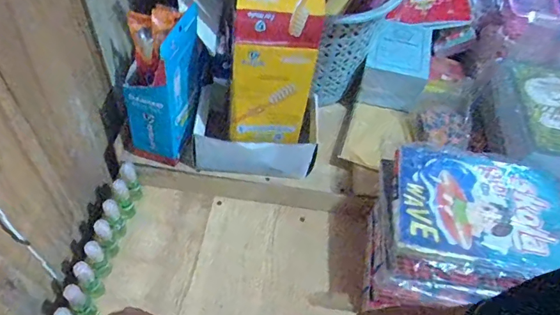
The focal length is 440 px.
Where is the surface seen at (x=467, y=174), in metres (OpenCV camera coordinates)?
(0.254, 0.024, 0.608)

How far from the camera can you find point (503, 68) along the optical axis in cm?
75.6

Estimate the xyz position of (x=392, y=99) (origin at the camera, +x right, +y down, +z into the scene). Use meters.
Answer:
(0.200, -0.102, 0.799)

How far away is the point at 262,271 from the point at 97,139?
0.33m

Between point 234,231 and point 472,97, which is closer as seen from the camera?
point 234,231

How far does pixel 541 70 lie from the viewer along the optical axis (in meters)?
0.73

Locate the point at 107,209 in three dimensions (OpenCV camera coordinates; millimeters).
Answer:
(-230, 69, 582)

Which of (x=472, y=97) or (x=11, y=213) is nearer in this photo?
(x=11, y=213)

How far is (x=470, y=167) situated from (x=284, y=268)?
29.2 centimetres

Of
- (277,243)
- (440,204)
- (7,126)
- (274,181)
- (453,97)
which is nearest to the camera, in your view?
(7,126)

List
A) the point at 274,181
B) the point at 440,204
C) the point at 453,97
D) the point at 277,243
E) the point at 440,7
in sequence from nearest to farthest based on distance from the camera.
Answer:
1. the point at 440,204
2. the point at 277,243
3. the point at 274,181
4. the point at 453,97
5. the point at 440,7

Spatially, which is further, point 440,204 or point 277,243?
point 277,243

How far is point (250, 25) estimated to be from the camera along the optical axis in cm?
53.7

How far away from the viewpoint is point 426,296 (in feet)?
1.76

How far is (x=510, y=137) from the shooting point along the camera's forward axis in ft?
2.11

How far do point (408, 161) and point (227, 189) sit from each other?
27.0 cm

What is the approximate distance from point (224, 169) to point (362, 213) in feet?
0.74

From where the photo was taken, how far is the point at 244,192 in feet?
2.26

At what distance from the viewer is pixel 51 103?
0.55 m

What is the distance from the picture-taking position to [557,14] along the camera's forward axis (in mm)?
829

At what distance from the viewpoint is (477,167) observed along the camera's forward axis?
24.18 inches

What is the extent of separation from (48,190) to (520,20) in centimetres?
81.7

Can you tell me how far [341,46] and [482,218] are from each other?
32.5 centimetres
